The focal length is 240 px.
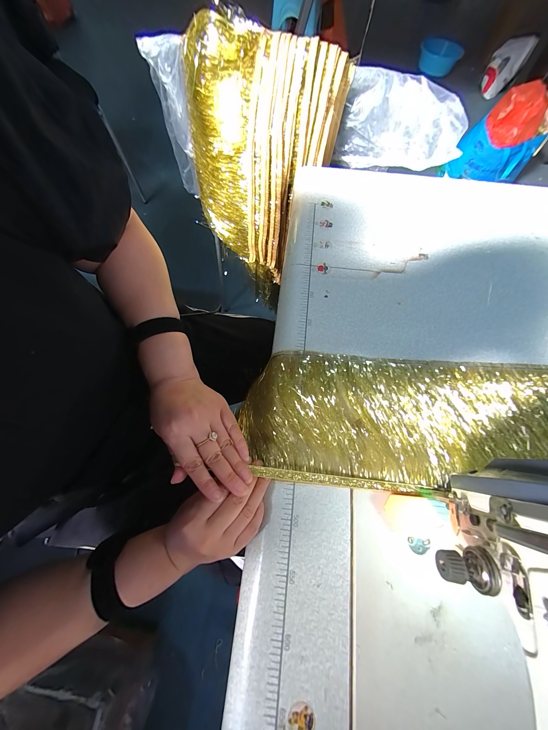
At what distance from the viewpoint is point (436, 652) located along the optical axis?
0.770 ft

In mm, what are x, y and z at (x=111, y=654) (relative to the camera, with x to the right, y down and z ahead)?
(-412, 733, 613)

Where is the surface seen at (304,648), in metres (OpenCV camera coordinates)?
(0.030, 0.272, 0.233)

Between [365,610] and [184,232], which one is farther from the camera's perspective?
[184,232]

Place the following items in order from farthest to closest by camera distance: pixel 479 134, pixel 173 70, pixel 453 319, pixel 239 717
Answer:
pixel 479 134 > pixel 173 70 > pixel 453 319 > pixel 239 717

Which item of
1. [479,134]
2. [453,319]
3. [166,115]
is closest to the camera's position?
[453,319]

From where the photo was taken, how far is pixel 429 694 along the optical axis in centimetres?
22.4

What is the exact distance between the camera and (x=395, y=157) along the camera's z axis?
479 millimetres

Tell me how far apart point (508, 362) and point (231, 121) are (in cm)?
61.7

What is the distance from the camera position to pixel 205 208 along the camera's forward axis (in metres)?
0.652

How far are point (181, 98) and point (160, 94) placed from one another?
0.082 m

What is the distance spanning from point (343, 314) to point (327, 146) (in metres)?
0.405

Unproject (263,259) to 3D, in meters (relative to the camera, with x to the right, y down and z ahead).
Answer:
(-0.028, -0.289, 0.664)

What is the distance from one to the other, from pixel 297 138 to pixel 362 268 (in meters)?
0.295

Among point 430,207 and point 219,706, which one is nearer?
point 430,207

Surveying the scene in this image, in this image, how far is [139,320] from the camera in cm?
30.2

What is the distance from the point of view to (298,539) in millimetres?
264

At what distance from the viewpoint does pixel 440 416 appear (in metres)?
0.315

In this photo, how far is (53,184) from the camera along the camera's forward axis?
179 millimetres

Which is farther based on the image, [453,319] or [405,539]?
[453,319]

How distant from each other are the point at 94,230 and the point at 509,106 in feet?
7.160

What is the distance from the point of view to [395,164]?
1.607 ft

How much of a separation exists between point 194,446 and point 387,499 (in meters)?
0.222
